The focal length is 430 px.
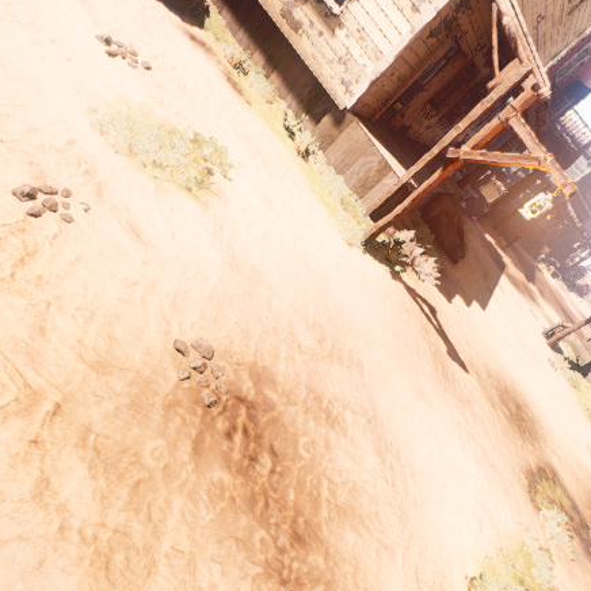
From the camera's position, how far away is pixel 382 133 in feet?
31.8

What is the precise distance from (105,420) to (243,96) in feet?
22.1

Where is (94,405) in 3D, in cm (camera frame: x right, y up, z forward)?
(-125, -71, 283)

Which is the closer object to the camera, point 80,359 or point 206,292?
point 80,359

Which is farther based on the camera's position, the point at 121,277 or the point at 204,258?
the point at 204,258

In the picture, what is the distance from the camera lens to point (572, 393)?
13076mm

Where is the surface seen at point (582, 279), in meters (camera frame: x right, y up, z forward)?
(31.46, 1.67, 44.85)

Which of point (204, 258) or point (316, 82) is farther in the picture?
point (316, 82)

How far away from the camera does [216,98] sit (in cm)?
711

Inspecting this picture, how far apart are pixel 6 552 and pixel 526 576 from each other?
559 cm

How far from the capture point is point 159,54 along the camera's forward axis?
660 centimetres

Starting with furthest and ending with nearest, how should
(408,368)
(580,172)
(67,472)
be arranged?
(580,172)
(408,368)
(67,472)

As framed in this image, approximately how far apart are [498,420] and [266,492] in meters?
5.70

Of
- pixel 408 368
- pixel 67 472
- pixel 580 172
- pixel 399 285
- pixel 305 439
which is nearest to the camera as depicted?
pixel 67 472

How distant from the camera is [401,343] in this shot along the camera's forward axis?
651cm

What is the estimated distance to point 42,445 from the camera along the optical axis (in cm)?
250

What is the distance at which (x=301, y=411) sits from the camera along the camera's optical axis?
13.3 ft

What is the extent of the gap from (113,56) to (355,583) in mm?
6249

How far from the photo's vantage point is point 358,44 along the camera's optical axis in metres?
8.30

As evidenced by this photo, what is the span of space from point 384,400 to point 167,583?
3.31 metres

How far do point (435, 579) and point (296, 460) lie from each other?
6.18 feet

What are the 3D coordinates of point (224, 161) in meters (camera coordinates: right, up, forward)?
(-0.88, 1.69, 5.85)

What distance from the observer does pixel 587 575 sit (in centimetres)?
613
